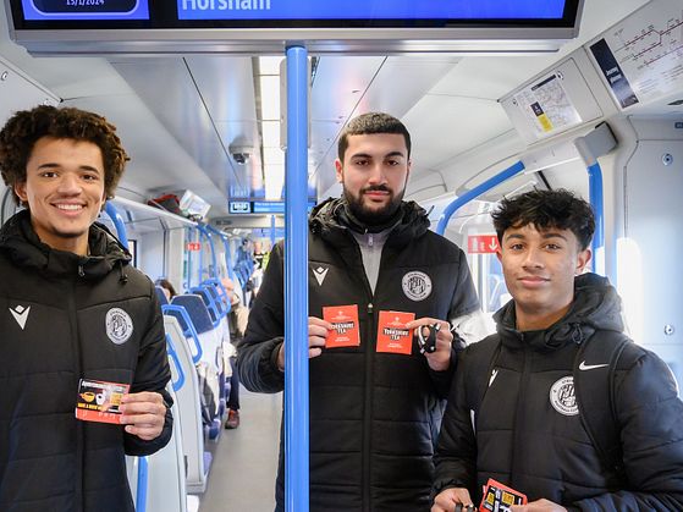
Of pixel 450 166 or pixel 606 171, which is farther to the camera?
pixel 450 166

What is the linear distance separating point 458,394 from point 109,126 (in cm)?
132

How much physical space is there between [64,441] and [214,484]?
419cm

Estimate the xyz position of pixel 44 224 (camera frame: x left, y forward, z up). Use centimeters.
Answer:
(85, 161, 9)

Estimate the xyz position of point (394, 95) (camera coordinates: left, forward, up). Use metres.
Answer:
(-0.36, 4.01, 1.11)

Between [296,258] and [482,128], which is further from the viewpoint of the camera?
[482,128]

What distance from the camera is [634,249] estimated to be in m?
3.01

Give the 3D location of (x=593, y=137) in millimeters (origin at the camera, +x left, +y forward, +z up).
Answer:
(-1305, 3048, 616)

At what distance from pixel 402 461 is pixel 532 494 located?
1.26ft

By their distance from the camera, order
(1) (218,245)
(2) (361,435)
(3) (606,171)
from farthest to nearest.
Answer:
(1) (218,245), (3) (606,171), (2) (361,435)

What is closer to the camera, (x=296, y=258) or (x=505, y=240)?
(x=296, y=258)

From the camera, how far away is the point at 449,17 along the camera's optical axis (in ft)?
3.88

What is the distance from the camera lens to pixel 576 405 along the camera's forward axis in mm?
1525

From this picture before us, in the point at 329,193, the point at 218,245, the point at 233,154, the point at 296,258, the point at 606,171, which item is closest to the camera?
the point at 296,258

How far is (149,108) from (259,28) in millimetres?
3597

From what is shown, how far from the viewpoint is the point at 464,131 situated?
5069 mm

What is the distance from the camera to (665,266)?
3.03 metres

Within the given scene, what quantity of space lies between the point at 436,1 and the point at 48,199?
1.15m

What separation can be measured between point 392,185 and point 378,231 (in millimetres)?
161

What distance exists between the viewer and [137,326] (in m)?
1.72

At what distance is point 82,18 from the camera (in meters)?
1.17

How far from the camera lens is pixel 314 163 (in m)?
6.88

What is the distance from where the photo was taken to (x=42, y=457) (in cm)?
148
